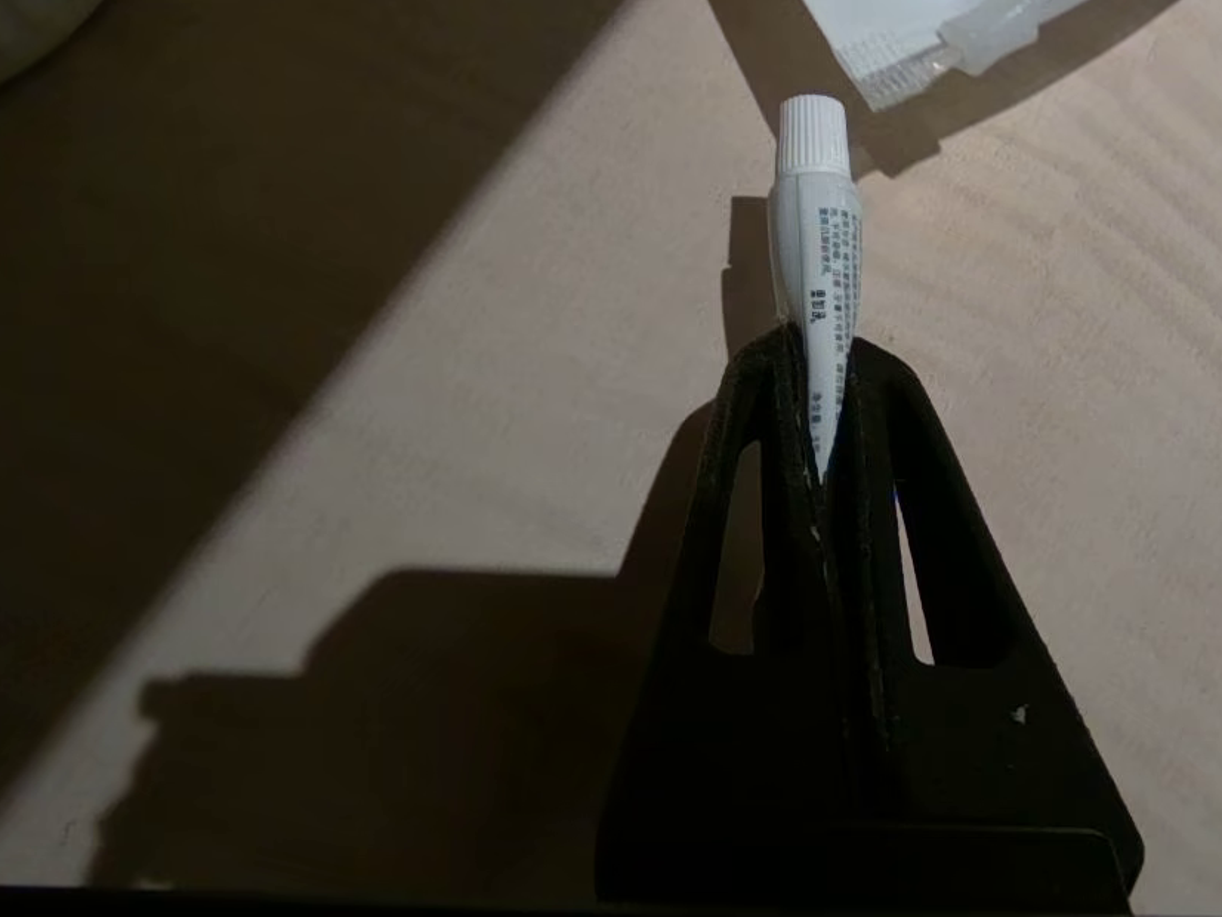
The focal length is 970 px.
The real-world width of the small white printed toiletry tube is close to 1cm.
